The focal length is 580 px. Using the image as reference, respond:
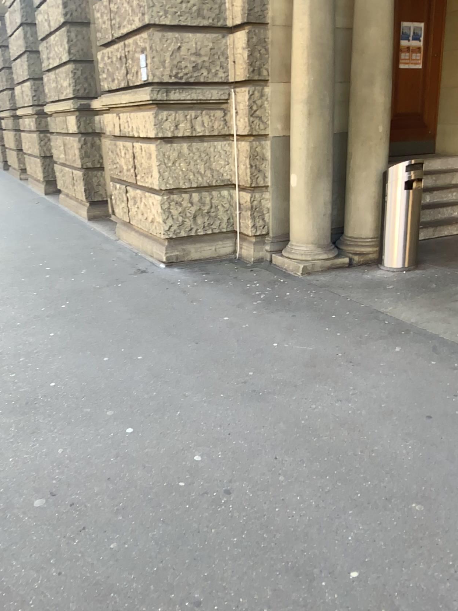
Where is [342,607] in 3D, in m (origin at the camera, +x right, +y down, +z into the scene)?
(0.37, 0.98, 1.88)

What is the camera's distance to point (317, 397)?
130 inches

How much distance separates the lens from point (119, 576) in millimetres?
2028

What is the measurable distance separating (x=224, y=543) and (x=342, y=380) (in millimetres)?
1536

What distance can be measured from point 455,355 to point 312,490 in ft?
5.67

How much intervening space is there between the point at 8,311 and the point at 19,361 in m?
1.07

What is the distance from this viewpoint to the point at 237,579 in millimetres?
2006

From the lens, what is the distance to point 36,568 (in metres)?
2.07

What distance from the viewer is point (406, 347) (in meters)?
3.88

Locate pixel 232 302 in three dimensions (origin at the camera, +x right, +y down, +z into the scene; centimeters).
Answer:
(3, -2, 493)

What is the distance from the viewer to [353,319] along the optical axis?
174 inches

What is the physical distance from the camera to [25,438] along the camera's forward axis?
116 inches

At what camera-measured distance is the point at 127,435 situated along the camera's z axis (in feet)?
9.66

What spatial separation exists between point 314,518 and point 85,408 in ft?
4.93

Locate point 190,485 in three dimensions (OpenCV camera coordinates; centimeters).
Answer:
(-16, 78, 253)

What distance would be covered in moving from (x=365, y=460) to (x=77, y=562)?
4.32 feet

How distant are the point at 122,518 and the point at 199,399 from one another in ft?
3.48

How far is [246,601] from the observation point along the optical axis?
1912 millimetres
